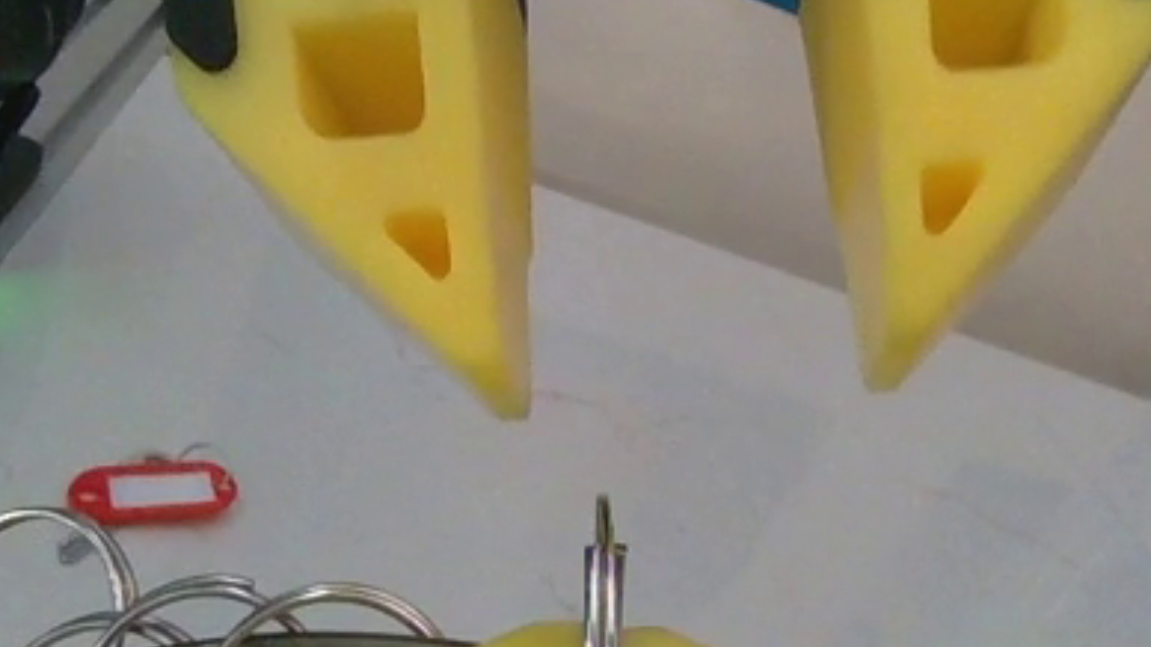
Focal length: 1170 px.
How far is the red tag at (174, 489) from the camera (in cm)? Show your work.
True size ≈ 4.8 cm
Endpoints: (66, 496), (235, 486)
Apparent size = √((235 − 66)² + (496 − 486)²) = 169 px
Distance from the camera = focal length × true size ÷ apparent size = 1170 × 4.8 ÷ 169 = 33.2 cm
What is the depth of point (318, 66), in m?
0.10
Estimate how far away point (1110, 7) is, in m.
0.09
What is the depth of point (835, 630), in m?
0.43
